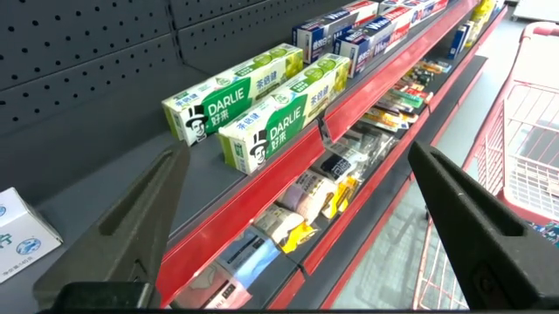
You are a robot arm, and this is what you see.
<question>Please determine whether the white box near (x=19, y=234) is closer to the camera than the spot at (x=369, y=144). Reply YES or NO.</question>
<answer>YES</answer>
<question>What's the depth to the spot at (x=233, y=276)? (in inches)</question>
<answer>24.1</answer>
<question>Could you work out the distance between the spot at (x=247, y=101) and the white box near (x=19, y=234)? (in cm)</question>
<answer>26.7</answer>
